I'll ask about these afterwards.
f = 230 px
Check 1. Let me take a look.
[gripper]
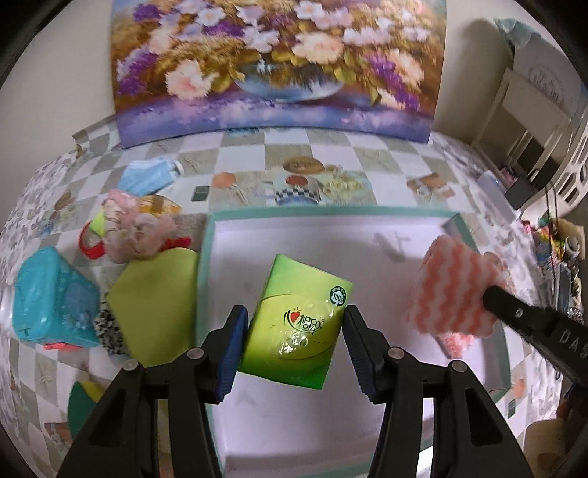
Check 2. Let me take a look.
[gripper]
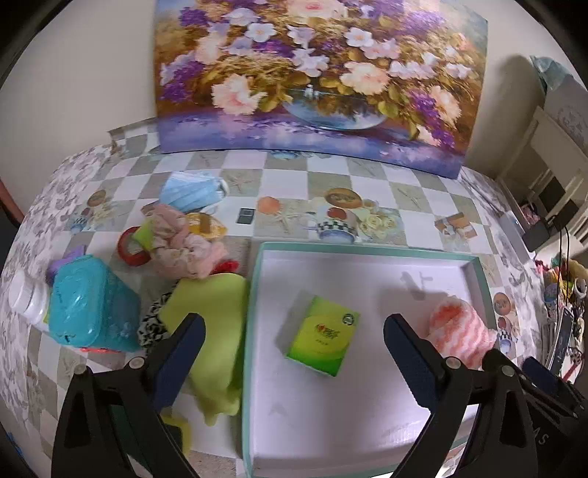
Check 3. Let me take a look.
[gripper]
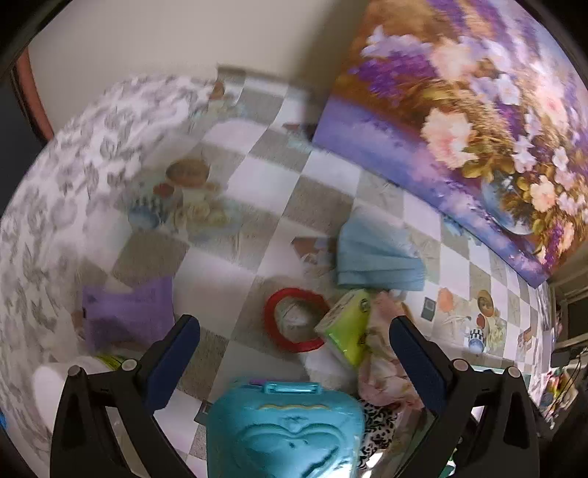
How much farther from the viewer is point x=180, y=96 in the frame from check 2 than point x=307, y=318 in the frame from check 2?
8.1 centimetres
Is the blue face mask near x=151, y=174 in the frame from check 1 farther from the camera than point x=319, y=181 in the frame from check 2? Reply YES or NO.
NO
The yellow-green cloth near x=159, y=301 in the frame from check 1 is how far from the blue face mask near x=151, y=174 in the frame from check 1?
17.0 centimetres
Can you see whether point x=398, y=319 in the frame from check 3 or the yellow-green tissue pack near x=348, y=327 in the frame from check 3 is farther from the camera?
the yellow-green tissue pack near x=348, y=327 in the frame from check 3
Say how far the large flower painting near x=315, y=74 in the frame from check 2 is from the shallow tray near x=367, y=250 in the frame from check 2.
27.5 centimetres
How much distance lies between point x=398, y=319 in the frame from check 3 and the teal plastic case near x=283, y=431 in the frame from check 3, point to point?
7.9 centimetres
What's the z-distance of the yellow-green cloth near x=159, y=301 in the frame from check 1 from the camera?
14.6 centimetres
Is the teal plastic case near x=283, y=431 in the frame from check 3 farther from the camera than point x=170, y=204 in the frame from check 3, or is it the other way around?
point x=170, y=204 in the frame from check 3
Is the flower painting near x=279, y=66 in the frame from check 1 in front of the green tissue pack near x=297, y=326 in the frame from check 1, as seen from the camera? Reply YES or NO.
NO
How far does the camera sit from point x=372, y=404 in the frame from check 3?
14.1 centimetres
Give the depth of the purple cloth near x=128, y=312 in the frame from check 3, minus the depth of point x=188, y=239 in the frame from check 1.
-7.1 centimetres
